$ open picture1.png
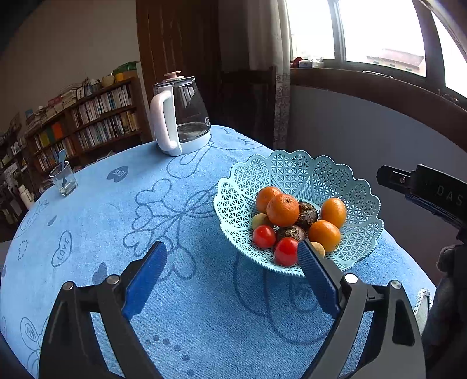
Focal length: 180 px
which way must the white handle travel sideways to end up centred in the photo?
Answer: right
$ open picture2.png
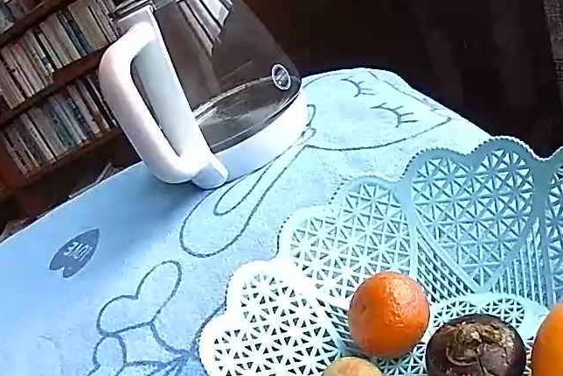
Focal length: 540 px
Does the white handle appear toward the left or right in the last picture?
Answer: left
